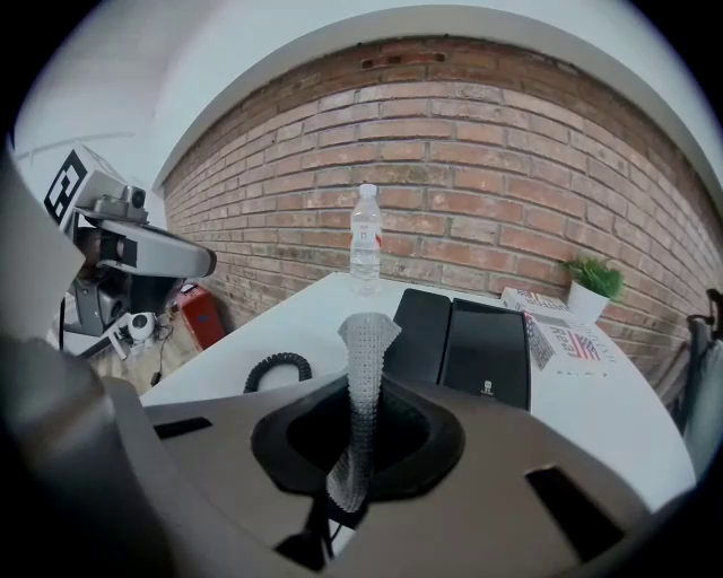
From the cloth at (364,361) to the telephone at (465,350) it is 8.6 cm.
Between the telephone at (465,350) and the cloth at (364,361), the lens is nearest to the cloth.
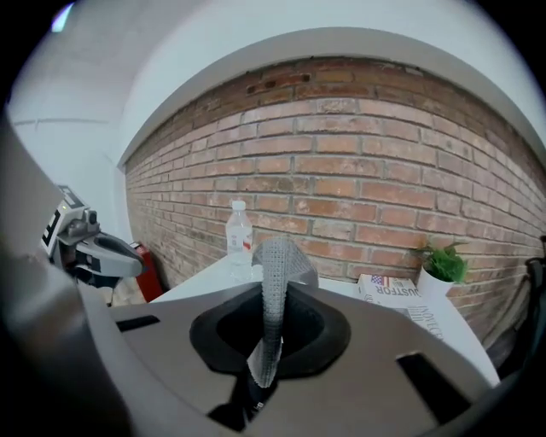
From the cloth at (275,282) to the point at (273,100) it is 49.4 cm.
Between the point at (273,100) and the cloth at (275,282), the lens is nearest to the cloth at (275,282).
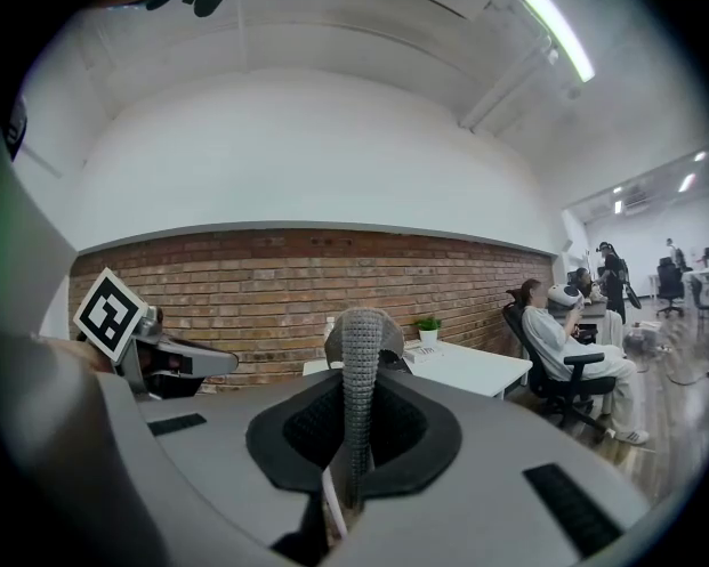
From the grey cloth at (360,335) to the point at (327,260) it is 86.2 cm.
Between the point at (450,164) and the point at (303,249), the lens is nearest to the point at (303,249).
